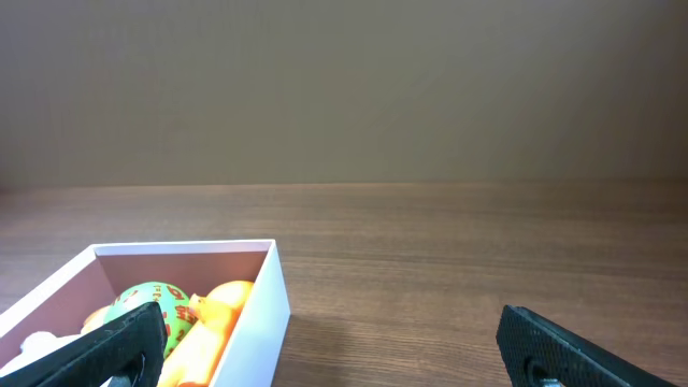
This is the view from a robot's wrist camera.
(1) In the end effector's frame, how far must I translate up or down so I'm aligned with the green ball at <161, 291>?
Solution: 4.5 inches down
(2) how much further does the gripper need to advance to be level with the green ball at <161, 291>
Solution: ~5.6 inches
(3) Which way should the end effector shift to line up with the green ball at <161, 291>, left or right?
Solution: Left
